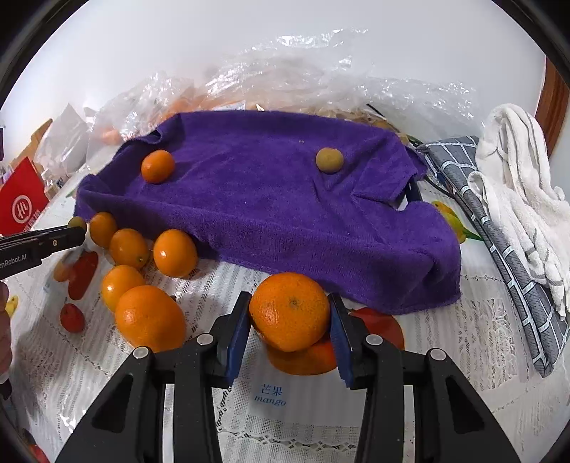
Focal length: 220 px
Side to side, the width of the bigger mandarin orange located at <289, 311> is about 1.4 in.
Between the purple terry towel and the bigger mandarin orange located at <289, 311>, the lens is nearest to the bigger mandarin orange.
The bigger mandarin orange located at <289, 311> and the purple terry towel located at <246, 188> sit about 5.3 in from each other.
